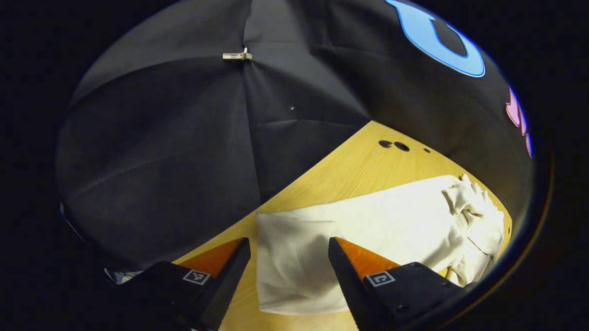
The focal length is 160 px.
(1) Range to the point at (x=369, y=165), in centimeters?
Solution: The depth is 31.9 centimeters.
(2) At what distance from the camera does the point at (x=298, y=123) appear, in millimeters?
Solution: It's roughly 571 millimeters from the lens.
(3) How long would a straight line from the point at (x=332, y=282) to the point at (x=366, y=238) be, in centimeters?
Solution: Estimated: 8.3 centimeters.
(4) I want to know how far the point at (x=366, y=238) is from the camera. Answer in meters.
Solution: Close to 0.178 meters.
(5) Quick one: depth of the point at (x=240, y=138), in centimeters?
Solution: Looks like 49.7 centimeters.
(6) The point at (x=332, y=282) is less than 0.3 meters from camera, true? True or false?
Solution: true
